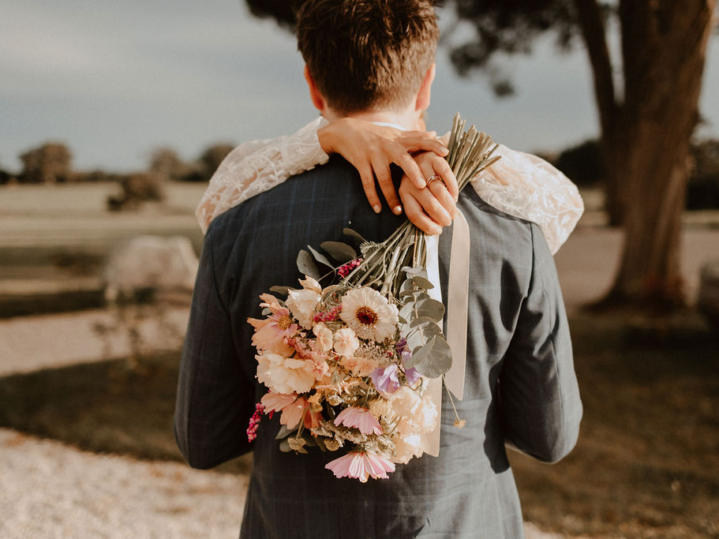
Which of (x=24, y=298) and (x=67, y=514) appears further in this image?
(x=24, y=298)

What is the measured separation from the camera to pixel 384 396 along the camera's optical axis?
3.01ft

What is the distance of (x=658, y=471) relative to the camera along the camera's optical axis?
11.3 feet

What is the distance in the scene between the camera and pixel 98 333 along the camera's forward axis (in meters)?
4.63

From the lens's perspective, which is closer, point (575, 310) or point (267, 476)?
point (267, 476)

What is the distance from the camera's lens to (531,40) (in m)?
5.60

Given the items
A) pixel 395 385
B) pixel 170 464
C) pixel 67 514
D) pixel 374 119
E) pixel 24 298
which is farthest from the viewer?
pixel 24 298

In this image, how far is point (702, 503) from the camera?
122 inches

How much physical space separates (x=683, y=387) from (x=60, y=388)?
5.40 m

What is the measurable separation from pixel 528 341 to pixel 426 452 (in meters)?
0.33

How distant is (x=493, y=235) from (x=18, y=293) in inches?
209

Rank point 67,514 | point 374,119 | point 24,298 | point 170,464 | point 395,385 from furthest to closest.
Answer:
point 24,298 → point 170,464 → point 67,514 → point 374,119 → point 395,385

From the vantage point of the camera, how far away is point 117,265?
516 cm

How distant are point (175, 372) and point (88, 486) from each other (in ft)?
5.04

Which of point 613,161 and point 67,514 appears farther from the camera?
point 613,161

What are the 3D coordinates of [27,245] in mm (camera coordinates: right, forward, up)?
(-3117, 5043, 222)

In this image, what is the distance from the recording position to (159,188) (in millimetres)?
5411

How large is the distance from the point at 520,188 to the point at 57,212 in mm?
5030

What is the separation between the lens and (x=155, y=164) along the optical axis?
5.29 meters

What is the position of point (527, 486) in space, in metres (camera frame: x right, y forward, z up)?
(1.10, 3.41, -1.41)

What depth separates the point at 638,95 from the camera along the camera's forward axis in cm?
506

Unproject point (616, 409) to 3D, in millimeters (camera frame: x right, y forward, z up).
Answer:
(2101, 4247, -1140)

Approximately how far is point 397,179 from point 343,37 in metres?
0.32
